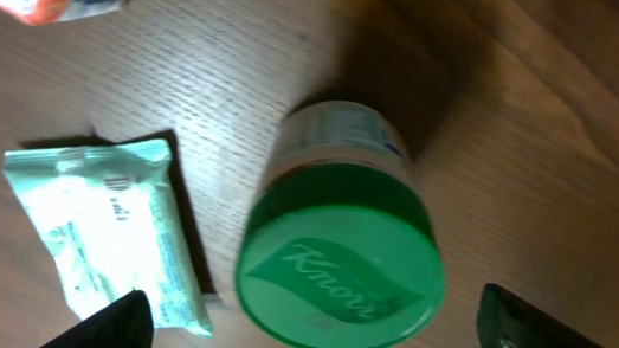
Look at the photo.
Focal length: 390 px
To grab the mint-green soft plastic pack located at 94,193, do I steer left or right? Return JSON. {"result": "left"}
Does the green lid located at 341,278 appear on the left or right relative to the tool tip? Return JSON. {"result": "right"}
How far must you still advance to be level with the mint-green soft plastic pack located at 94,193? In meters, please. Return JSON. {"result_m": 0.096}
